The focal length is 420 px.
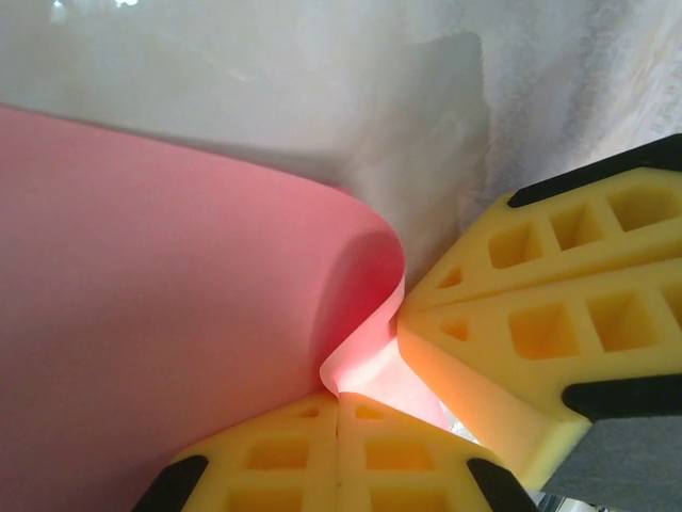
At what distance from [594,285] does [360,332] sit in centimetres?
4.0

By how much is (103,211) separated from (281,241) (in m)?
0.024

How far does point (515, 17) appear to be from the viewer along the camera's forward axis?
0.269 feet

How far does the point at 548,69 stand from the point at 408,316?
0.231ft

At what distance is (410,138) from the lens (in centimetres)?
7.6

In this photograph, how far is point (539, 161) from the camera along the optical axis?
12.0 centimetres

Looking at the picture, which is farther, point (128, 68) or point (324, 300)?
point (324, 300)

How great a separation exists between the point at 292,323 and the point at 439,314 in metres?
0.027

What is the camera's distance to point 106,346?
0.052 m

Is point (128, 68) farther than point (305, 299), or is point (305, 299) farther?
point (305, 299)

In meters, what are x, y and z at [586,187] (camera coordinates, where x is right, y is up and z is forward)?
(0.047, 0.014, 0.078)

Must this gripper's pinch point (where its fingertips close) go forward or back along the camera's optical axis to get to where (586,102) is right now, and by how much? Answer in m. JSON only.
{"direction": "forward", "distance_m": 0.032}

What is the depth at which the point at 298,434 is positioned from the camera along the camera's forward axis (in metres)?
0.071

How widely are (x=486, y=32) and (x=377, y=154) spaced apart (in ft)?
0.108

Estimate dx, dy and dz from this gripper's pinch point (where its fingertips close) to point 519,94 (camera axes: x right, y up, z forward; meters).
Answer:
(0.042, 0.072, 0.002)

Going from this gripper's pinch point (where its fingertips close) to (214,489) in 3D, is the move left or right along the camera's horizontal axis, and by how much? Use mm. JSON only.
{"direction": "left", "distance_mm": 17}

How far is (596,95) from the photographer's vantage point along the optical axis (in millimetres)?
129

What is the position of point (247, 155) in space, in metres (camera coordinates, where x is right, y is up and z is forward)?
(-0.011, 0.013, 0.054)

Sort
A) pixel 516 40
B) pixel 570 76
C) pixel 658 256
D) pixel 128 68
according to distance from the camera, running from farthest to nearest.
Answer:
pixel 570 76
pixel 516 40
pixel 658 256
pixel 128 68

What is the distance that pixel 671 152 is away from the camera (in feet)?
0.240

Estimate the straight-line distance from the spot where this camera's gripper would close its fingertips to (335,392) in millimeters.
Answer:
13

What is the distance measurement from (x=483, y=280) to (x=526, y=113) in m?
0.051

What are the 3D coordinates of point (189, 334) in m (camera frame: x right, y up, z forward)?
(-0.020, -0.010, 0.058)

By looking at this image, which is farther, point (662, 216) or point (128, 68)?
point (662, 216)

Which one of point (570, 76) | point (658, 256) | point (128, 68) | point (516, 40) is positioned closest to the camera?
point (128, 68)

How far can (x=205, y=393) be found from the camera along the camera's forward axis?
0.064m

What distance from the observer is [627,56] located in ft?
0.434
